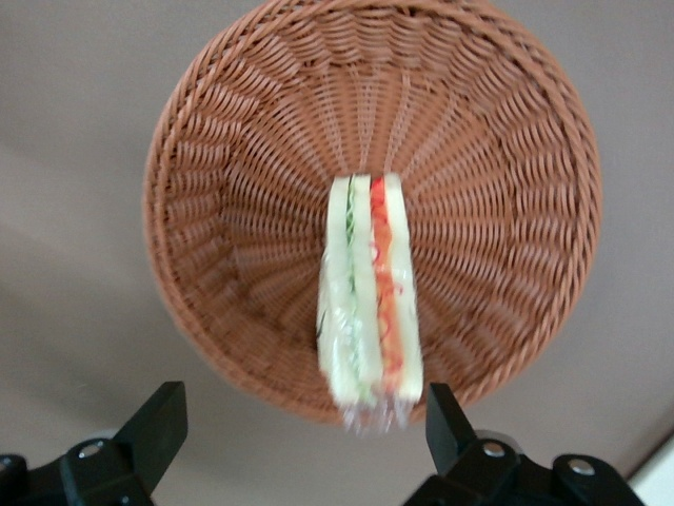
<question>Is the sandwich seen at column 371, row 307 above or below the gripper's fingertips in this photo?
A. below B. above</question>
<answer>B</answer>
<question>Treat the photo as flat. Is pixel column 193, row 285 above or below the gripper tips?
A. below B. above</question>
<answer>B</answer>
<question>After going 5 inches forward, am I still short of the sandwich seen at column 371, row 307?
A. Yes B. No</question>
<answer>B</answer>
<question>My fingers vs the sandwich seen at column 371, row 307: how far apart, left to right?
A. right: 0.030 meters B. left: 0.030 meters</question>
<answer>A</answer>
